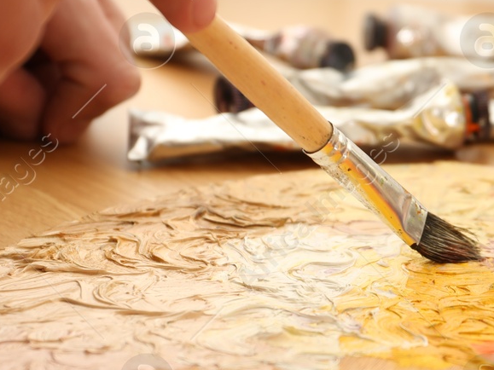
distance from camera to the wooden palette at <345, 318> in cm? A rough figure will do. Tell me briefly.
44 centimetres.
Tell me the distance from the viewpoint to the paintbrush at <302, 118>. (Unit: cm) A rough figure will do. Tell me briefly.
45 centimetres from the camera.
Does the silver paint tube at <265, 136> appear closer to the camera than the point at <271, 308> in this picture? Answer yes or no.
no
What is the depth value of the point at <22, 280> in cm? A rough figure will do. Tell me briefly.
Somewhere near 46 centimetres.
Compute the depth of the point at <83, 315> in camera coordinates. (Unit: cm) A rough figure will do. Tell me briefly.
Close to 44 centimetres.
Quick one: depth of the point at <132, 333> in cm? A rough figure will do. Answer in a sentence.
It's roughly 43 centimetres from the lens.
